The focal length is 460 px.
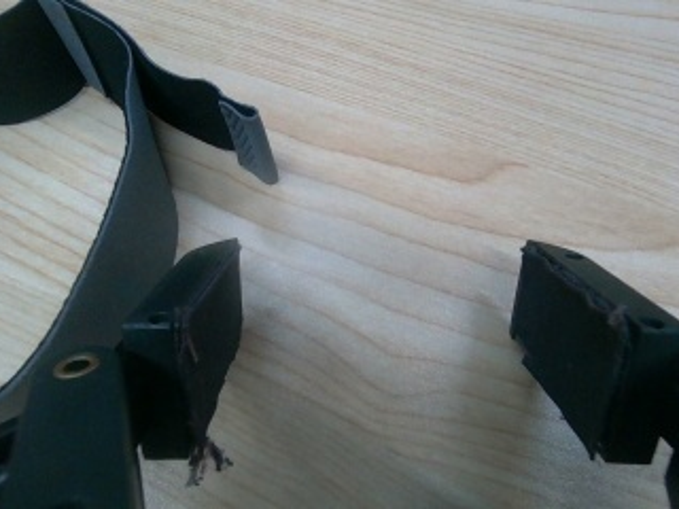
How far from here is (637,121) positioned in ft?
0.467

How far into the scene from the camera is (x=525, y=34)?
0.162 meters

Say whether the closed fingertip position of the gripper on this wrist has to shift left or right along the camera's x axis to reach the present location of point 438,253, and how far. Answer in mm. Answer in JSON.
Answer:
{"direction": "right", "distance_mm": 18}

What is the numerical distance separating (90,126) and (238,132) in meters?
0.061

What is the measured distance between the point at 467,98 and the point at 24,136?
0.137m

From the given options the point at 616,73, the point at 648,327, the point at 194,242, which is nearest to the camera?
the point at 648,327

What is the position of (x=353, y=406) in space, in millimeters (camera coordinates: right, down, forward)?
(3, 33, 101)

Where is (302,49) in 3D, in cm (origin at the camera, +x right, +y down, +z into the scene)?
(-1.3, -7.0, 15.7)

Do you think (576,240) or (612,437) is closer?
(612,437)

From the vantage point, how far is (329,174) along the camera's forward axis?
0.131 metres

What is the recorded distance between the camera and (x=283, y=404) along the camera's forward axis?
10.1cm

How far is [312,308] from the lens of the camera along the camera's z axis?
112 mm

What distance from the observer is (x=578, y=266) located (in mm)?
80

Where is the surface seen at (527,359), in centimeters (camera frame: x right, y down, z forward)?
(4.1, 2.3, 10.2)

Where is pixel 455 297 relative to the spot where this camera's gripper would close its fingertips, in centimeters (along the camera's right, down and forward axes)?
(2.1, 0.4, 0.1)

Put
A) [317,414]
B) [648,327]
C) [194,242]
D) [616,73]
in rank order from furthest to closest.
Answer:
[616,73], [194,242], [317,414], [648,327]

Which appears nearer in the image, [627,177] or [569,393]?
[569,393]

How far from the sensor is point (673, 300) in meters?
0.114

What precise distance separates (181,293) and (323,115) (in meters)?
0.088

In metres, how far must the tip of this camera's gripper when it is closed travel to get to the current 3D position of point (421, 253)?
0.017

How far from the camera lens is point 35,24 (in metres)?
0.121

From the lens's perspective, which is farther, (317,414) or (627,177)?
(627,177)

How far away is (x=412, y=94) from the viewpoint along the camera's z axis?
0.147 m

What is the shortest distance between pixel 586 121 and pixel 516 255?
5.6cm

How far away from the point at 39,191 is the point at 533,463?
142 mm

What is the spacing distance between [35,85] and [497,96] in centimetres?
14.0

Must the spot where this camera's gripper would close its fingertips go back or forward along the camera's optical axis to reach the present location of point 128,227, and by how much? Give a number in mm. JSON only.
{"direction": "back", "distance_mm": 20}
